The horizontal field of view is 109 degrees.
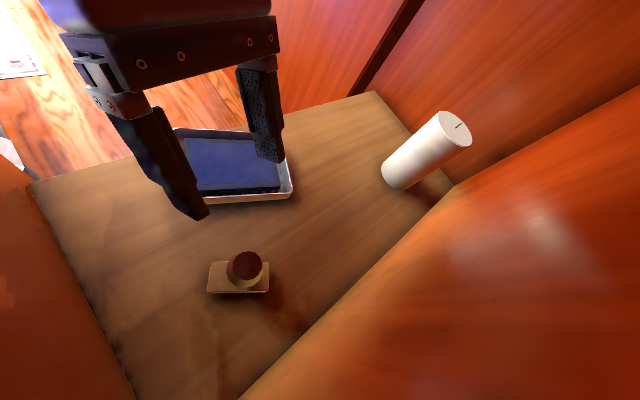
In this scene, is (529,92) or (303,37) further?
(303,37)

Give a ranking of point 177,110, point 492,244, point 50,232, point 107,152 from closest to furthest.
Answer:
point 492,244 → point 50,232 → point 107,152 → point 177,110

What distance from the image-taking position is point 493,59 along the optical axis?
0.365 metres

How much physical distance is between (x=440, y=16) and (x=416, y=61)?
0.237 ft

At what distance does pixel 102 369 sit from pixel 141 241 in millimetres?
108

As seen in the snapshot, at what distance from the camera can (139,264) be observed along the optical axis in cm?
22.7

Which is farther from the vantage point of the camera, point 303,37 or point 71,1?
point 303,37

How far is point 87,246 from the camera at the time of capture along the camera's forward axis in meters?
0.217

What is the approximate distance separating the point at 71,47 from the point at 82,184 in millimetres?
194

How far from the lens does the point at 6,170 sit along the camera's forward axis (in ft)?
0.643

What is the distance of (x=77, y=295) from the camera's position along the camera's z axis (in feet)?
0.630

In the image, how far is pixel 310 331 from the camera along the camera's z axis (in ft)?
0.828

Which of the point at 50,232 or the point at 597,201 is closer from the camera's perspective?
the point at 597,201

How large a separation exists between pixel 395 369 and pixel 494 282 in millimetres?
71

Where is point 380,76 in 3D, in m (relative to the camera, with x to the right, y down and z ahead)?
(0.134, -0.273, 0.509)

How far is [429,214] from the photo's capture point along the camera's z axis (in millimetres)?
399

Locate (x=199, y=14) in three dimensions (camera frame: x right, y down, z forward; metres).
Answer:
(-0.056, -0.086, 0.106)

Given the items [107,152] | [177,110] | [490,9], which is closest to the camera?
[490,9]

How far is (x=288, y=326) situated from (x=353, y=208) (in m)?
0.186

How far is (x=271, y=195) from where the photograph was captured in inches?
11.57

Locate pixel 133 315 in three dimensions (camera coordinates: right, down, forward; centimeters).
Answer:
(-16.9, 10.5, 20.9)

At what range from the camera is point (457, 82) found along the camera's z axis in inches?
16.22

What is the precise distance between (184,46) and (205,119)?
0.850m
